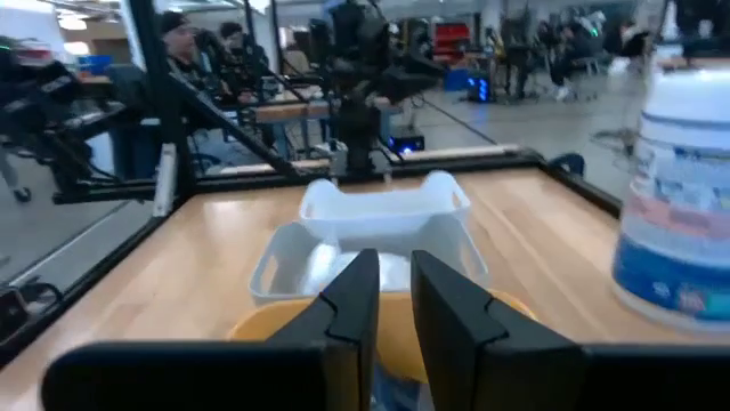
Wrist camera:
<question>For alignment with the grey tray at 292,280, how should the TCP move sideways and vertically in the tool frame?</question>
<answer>left 3.3 in; down 6.0 in</answer>
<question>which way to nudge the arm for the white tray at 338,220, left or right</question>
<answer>left</answer>
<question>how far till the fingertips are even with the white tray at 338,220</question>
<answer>10.9 in</answer>
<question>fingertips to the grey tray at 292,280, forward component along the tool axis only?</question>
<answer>9.2 in</answer>
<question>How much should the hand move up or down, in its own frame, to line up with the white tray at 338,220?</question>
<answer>down 4.1 in</answer>
